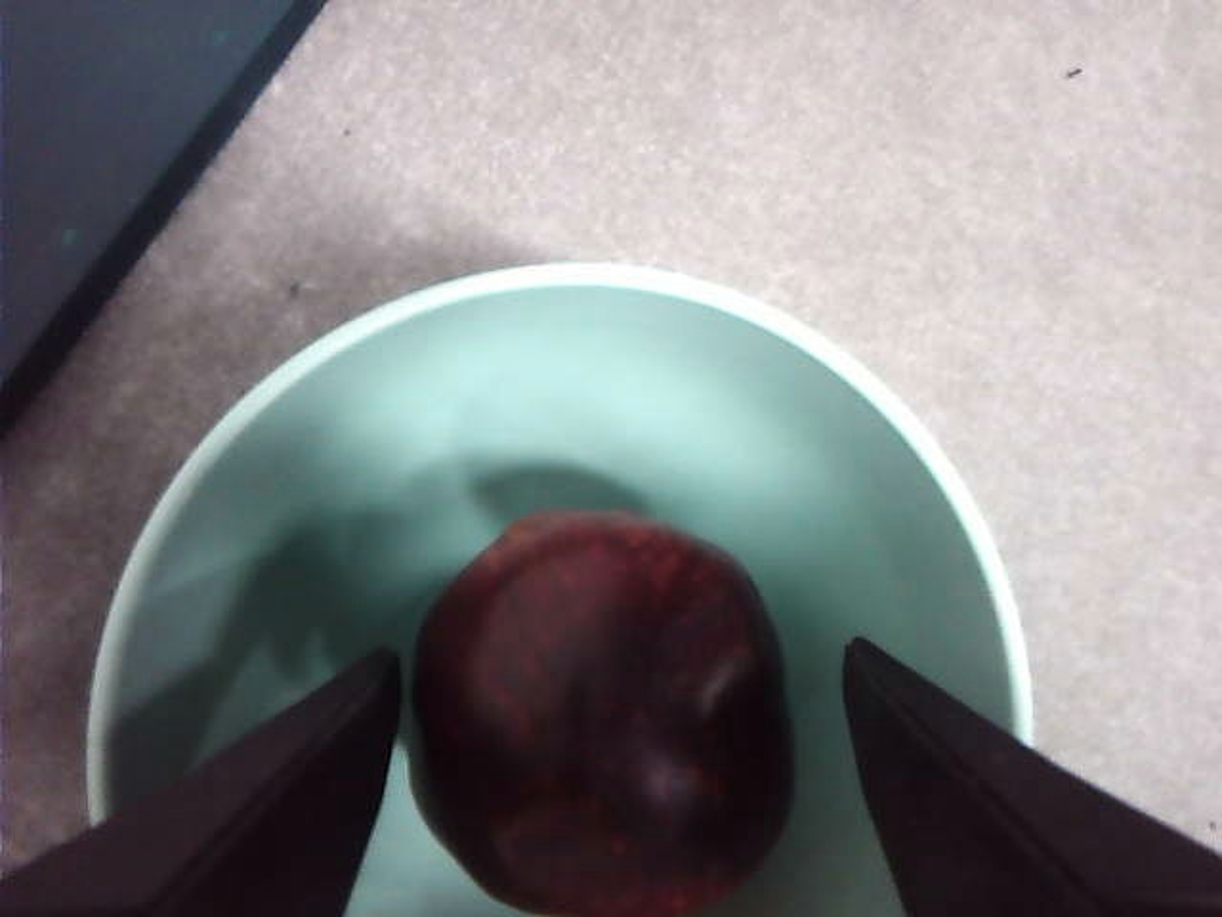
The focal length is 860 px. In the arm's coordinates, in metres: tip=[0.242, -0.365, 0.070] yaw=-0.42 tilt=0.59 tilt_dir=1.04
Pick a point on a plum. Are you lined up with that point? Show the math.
Plum: at (602, 717)
Going straight down, the gripper lands at: (632, 668)
Error right in the image: about -0.005 m
Error up in the image: about -0.006 m
Image right, in the arm's axes = (cos(yaw), sin(yaw)) = (cos(-0.42), sin(-0.42)) = (0.913, -0.408)
Image up, in the arm's axes = (-sin(yaw), cos(yaw)) = (0.408, 0.913)
Move = error right * image right + error up * image up = -0.005 * (0.913, -0.408) + (-0.006) * (0.408, 0.913) = (-0.007, -0.003) m
Goal = tip + move = (0.242, -0.365) + (-0.007, -0.003) = (0.235, -0.368) m
Distance to move = sqrt((-0.007)^2 + (-0.003)^2) = 0.008 m
Lined up (within 0.02 m)? 0.008 < 0.02, so yes
